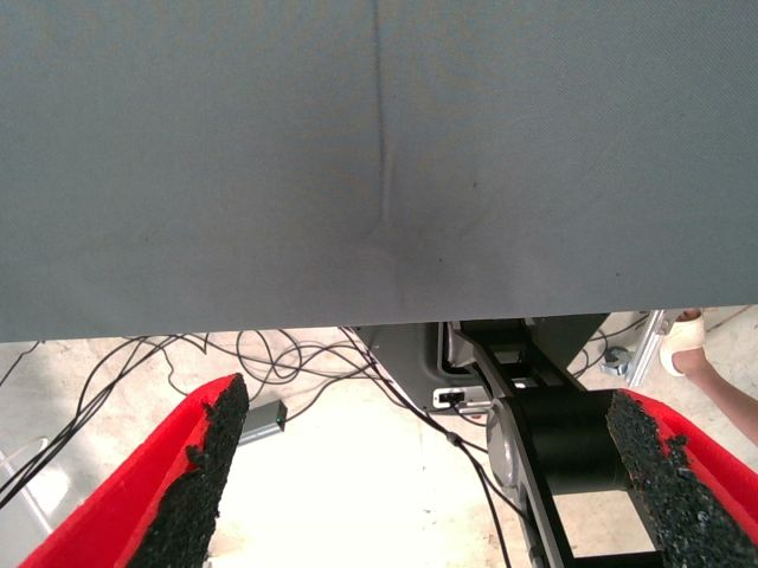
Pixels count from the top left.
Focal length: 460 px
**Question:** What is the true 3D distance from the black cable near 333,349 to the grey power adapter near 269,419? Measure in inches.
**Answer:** 11.2

